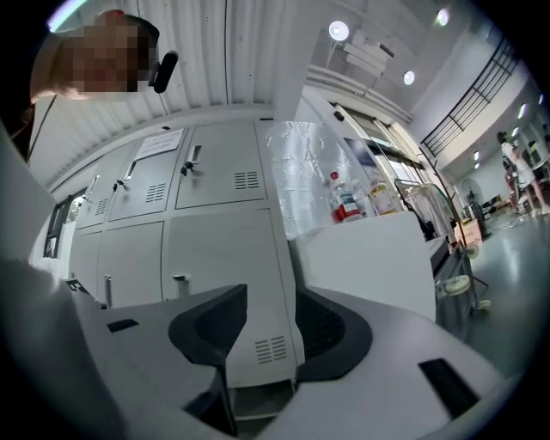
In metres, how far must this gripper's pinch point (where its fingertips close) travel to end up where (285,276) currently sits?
0.206

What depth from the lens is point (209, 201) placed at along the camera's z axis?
13.20 inches

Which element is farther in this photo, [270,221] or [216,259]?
[270,221]

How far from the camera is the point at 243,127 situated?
47.8cm

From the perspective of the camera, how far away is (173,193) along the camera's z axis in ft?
1.077

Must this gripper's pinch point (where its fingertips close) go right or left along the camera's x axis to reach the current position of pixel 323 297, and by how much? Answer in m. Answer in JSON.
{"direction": "right", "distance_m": 0.037}

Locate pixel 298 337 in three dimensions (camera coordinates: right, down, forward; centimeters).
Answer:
(6.1, 27.2, 24.6)

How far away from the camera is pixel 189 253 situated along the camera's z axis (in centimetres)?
27.8

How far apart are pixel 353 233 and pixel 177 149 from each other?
65.5 cm

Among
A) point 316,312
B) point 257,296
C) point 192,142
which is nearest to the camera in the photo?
point 316,312

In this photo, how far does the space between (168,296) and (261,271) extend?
0.771 ft

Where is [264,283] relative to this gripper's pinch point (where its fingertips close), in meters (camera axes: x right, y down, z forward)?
(-0.012, 0.086, 0.175)

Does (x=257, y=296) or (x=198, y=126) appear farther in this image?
(x=198, y=126)

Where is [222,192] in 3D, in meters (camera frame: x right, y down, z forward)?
(-0.144, -0.086, 0.352)

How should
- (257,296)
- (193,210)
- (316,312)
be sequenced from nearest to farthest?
1. (316,312)
2. (257,296)
3. (193,210)

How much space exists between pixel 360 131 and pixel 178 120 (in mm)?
2568

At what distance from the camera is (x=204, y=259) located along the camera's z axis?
0.913 ft

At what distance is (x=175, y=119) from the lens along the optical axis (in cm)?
94.9

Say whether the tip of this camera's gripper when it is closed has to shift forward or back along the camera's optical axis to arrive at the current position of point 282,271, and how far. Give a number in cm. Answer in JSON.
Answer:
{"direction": "forward", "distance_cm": 19.1}

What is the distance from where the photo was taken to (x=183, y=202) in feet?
1.061

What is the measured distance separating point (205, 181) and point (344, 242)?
41.9 cm

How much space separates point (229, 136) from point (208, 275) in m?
0.495

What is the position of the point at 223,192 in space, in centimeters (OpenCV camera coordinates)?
(-14.1, -8.3, 35.1)

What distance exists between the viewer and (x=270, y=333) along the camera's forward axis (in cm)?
24.2

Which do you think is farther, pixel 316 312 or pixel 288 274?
pixel 288 274

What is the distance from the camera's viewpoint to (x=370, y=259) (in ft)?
0.961

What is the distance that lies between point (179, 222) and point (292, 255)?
1.012 ft
